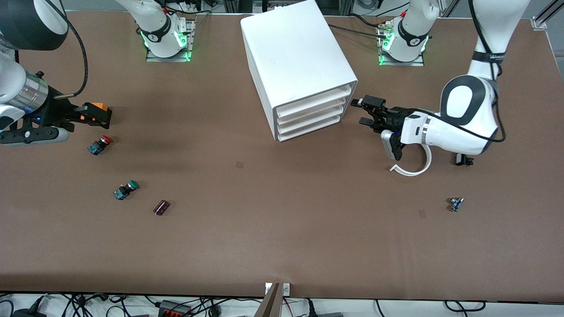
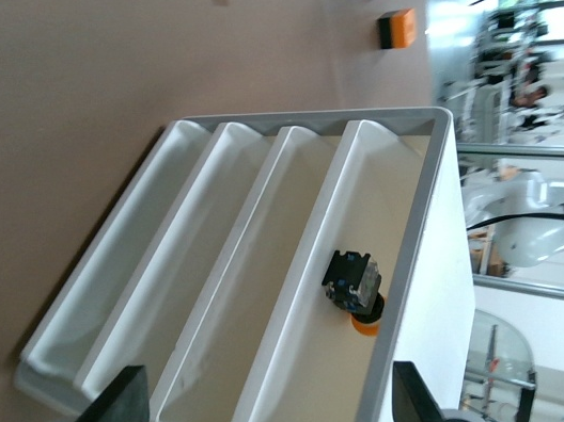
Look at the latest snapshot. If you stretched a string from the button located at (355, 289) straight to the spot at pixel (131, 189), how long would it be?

230 mm.

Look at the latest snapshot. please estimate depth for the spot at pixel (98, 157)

375 mm.

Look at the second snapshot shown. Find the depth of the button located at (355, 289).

283 mm.

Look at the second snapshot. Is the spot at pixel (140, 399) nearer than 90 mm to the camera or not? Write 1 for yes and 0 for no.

0

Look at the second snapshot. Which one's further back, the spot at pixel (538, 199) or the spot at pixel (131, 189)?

The spot at pixel (538, 199).

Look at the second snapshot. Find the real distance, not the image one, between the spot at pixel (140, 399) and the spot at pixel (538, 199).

881 mm.

